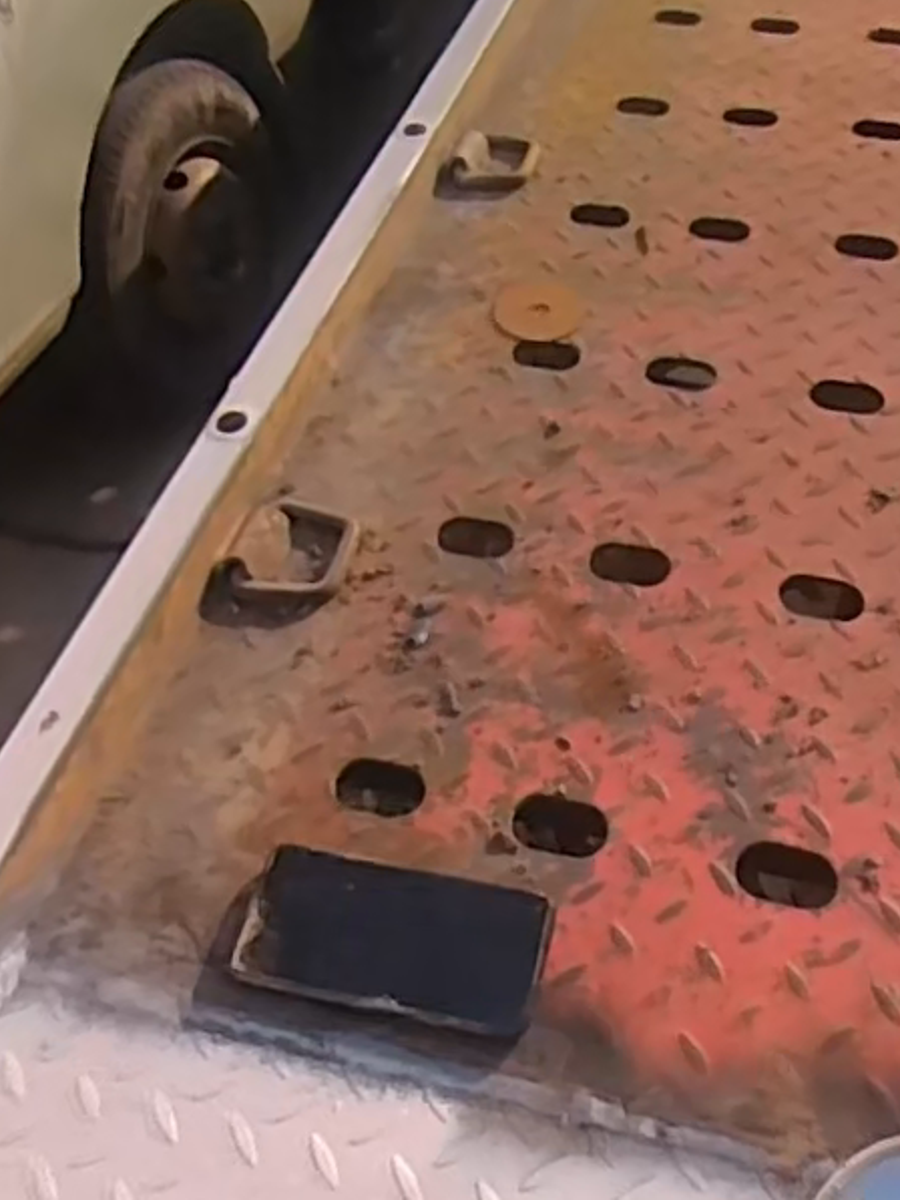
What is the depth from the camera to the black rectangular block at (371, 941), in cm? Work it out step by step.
Edge pixels: (246, 909), (542, 972)
Physical size across the view ≈ 16.0 cm
Size in the image = √((542 − 246)² + (972 − 909)²) = 303 px
Focal length ≈ 1130 px
Depth = focal length × physical size / size in the image = 1130 × 16.0 / 303 = 59.7 cm
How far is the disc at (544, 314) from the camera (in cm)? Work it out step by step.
Edge pixels: (492, 310), (584, 310)
Physical size across the view ≈ 7.8 cm
Size in the image = 584 − 492 = 92 px
Depth = focal length × physical size / size in the image = 1130 × 7.8 / 92 = 95.8 cm
